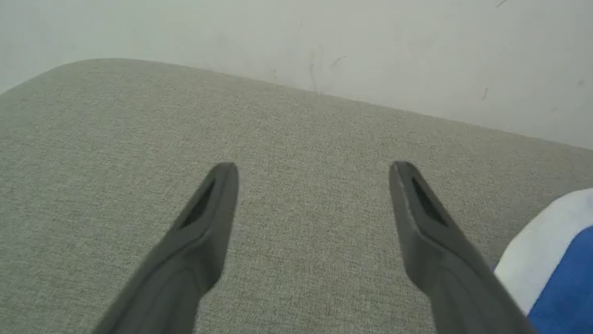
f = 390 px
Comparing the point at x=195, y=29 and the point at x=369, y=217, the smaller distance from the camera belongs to the point at x=369, y=217.
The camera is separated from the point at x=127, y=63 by 19 in.
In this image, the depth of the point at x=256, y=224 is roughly 10 in.
